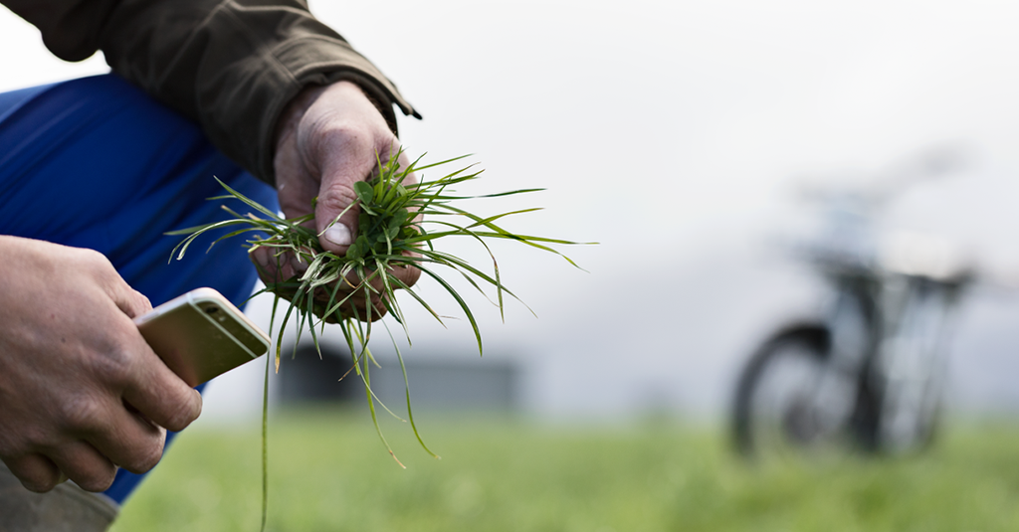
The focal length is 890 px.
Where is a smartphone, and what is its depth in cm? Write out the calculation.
Position in the image: (202, 335)
Edge pixels: (134, 322), (268, 345)
Apparent size = sqrt((268 - 134)**2 + (345 - 322)**2) = 136 px
Actual size ~ 7.5 cm
Distance = focal length * actual size / apparent size = 890 * 7.5 / 136 = 49.1 cm
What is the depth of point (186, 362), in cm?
49.9
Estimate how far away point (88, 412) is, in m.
0.478
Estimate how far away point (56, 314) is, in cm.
47.3
